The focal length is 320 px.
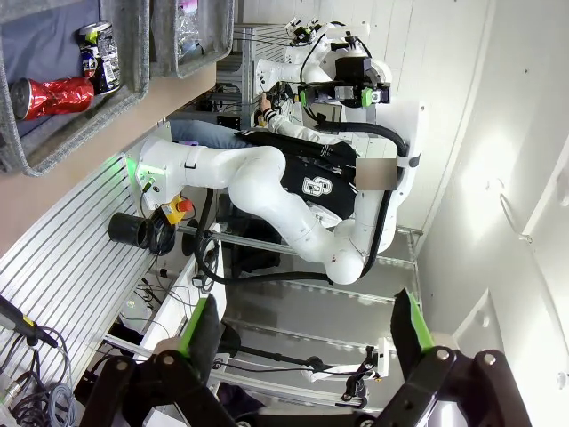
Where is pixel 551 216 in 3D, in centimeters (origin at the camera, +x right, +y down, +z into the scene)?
(164.0, -0.9, 150.3)

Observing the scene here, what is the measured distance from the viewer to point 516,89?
6.777ft

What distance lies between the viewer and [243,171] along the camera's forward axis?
775 mm

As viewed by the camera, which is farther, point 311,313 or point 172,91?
point 311,313

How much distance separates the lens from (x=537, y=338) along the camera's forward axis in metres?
1.365

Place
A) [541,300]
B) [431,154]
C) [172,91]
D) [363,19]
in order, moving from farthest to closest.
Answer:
[431,154] → [363,19] → [541,300] → [172,91]

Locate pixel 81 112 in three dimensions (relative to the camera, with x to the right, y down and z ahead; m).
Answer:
(-0.314, -0.162, 0.409)

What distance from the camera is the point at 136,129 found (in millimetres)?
583

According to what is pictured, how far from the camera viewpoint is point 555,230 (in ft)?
4.731

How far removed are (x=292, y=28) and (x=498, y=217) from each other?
206.5cm

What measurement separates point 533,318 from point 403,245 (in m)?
2.458

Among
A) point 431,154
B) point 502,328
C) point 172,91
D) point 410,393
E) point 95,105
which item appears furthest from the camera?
point 431,154

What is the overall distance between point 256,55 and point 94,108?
1480mm

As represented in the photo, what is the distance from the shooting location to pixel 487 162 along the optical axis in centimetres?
251.6

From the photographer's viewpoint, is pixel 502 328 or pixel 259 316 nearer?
pixel 502 328

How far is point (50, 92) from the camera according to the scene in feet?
1.003

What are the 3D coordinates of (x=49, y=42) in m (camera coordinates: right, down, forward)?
(-0.317, -0.236, 0.301)

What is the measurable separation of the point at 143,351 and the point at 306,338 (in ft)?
8.100

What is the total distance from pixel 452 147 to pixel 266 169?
10.656ft

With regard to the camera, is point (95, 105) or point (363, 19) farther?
point (363, 19)

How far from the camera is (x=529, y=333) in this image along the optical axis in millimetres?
1459

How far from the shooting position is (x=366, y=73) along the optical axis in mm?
498

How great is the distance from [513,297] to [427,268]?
1779 mm
